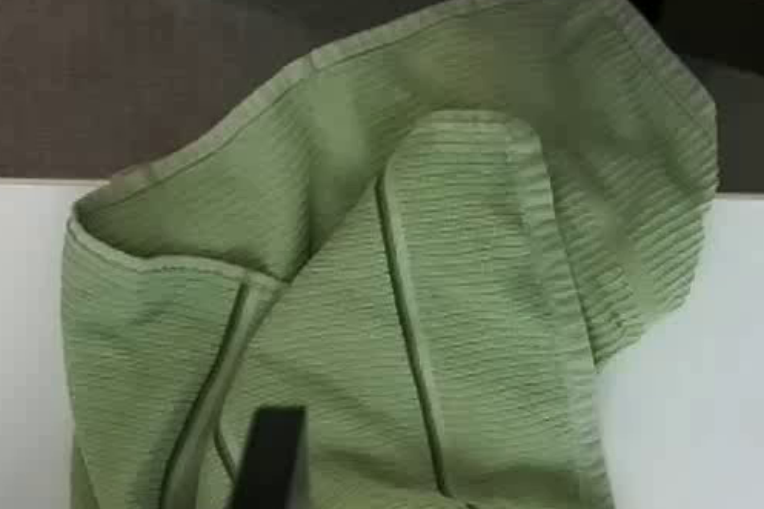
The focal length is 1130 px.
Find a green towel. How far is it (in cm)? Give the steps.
Location: (398, 252)
Endpoints: (66, 247), (625, 345)
Span in pixels = √((625 − 66)² + (345 − 247)²) = 568 px
True span ≈ 23.0 cm
Distance from the camera = focal length × true span ÷ span in pixels = 1130 × 23.0 ÷ 568 = 45.8 cm
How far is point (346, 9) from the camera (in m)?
1.249
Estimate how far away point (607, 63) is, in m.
0.496
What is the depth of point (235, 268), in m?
0.469
